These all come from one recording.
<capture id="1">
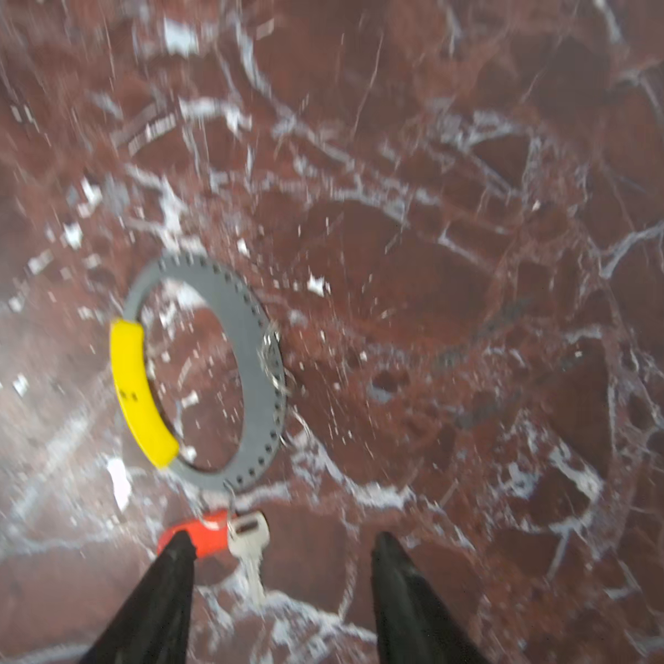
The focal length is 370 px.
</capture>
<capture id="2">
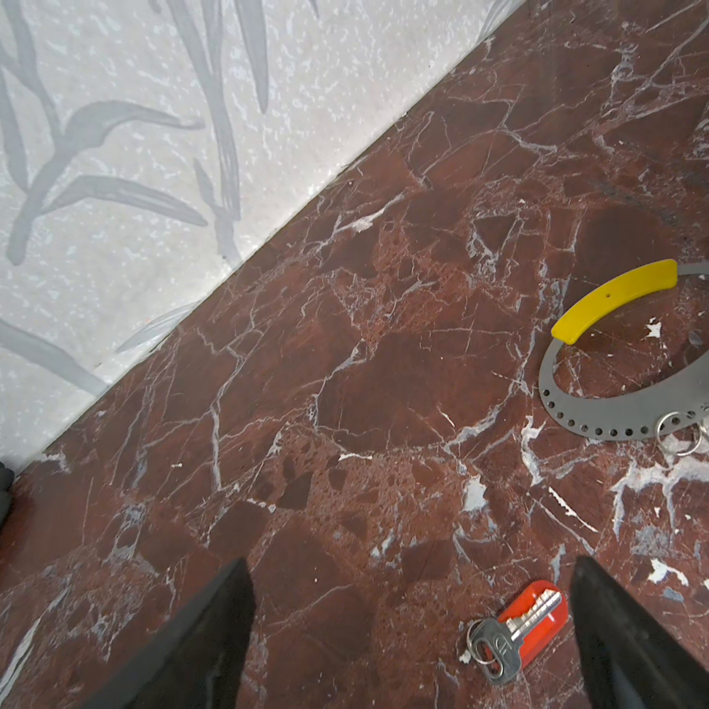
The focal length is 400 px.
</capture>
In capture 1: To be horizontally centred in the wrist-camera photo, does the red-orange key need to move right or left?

right

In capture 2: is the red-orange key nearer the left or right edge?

right

